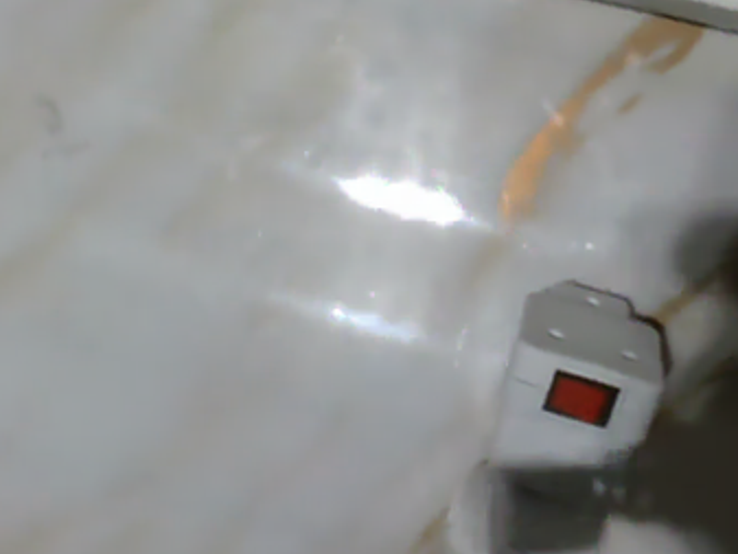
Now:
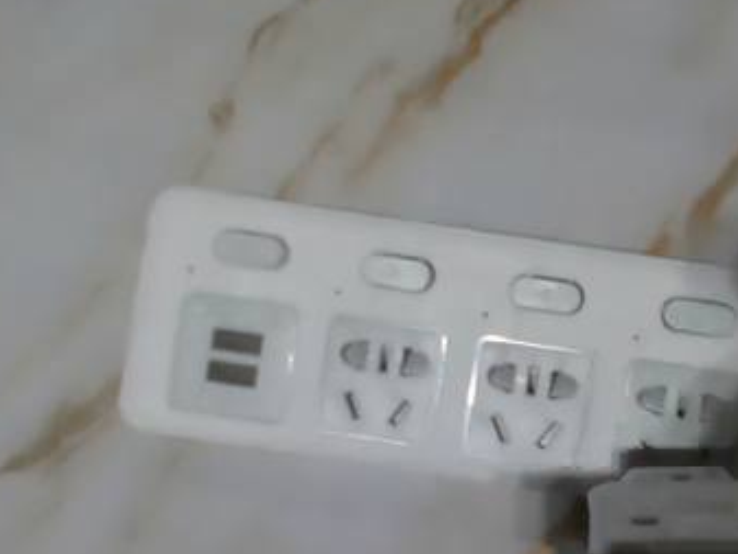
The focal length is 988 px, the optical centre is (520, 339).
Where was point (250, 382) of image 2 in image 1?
out of view
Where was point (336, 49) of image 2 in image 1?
out of view
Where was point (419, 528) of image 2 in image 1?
[489, 45]
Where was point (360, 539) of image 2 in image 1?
[433, 52]
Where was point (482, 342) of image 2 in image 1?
out of view
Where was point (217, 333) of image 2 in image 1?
out of view
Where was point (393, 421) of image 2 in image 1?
out of view
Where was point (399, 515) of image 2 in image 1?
[471, 31]
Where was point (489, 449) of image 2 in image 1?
out of view
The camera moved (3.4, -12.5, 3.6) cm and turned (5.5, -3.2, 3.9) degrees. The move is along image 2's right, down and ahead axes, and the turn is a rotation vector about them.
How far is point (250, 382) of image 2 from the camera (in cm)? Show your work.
Match in image 1: out of view, so can't triangulate
Estimated depth ≈ 27.6 cm
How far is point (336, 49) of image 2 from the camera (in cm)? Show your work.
Match in image 1: out of view, so can't triangulate
Estimated depth ≈ 30.6 cm
